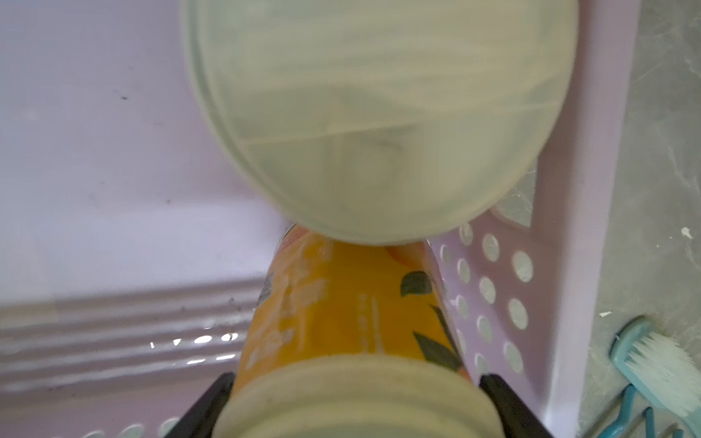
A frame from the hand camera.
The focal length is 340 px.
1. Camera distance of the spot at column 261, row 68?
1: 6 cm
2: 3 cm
1
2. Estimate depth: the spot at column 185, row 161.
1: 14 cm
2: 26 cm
1
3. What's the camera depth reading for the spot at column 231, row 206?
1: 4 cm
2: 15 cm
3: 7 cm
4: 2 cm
2
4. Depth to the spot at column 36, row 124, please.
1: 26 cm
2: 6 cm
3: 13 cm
3
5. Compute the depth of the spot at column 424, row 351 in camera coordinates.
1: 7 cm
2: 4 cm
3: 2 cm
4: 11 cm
1
